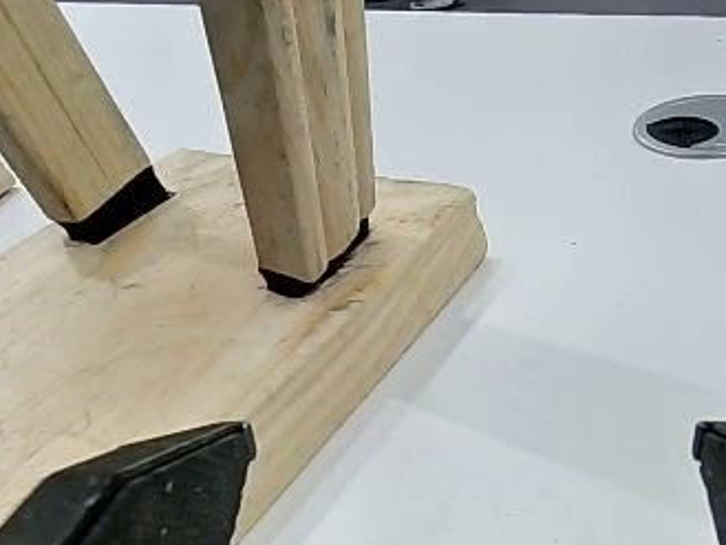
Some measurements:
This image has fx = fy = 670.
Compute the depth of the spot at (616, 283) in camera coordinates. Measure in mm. About 221 mm.
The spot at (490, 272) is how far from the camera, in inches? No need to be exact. About 10 in.
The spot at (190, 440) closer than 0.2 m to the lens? Yes.
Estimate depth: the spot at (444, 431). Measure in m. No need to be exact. About 0.19 m.
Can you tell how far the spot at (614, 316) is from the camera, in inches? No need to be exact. About 8 in.
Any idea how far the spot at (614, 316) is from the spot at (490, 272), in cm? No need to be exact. About 5 cm.
